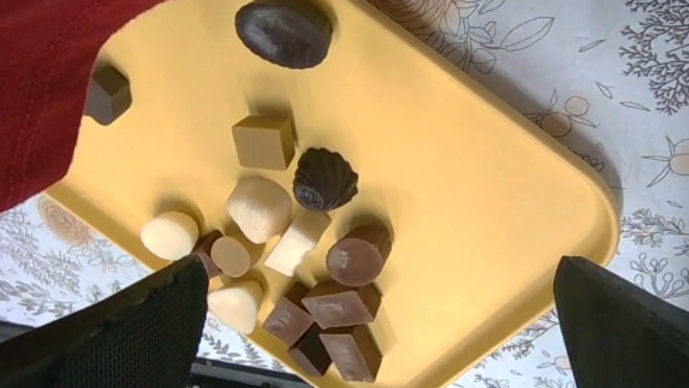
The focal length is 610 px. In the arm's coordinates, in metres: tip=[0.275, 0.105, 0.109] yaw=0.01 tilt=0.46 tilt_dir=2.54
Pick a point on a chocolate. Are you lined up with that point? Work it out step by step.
Chocolate: pixel (282, 26)
Where the gripper would land: (482, 99)
Gap right in the picture ~ -0.074 m
Gap up in the picture ~ 0.021 m
Picture right, in the arm's axes = (cos(yaw), sin(yaw)) = (cos(0.01), sin(0.01)) = (1.000, 0.010)
Picture up, in the arm's axes = (-sin(yaw), cos(yaw)) = (-0.010, 1.000)
Move = gap right * picture right + gap up * picture up = -0.074 * (1.000, 0.010) + 0.021 * (-0.010, 1.000) = (-0.074, 0.020) m
New position = tip + move = (0.275, 0.105) + (-0.074, 0.020) = (0.201, 0.125) m
Distance to move = sqrt((-0.074)**2 + 0.020**2) = 0.077 m
Lined up (within 0.02 m)? 0.077 >= 0.02, so no
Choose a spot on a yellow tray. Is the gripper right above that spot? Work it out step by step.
Yellow tray: pixel (491, 203)
Where the gripper would land: (482, 99)
Gap right in the picture ~ 0.005 m
Gap up in the picture ~ -0.052 m
Picture right, in the arm's axes = (cos(yaw), sin(yaw)) = (cos(0.01), sin(0.01)) = (1.000, 0.010)
Picture up, in the arm's axes = (-sin(yaw), cos(yaw)) = (-0.010, 1.000)
Move = gap right * picture right + gap up * picture up = 0.005 * (1.000, 0.010) + (-0.052) * (-0.010, 1.000) = (0.006, -0.052) m
New position = tip + move = (0.275, 0.105) + (0.006, -0.052) = (0.281, 0.053) m
Distance to move = sqrt(0.006**2 + (-0.052)**2) = 0.052 m
Lined up (within 0.02 m)? 0.052 >= 0.02, so no
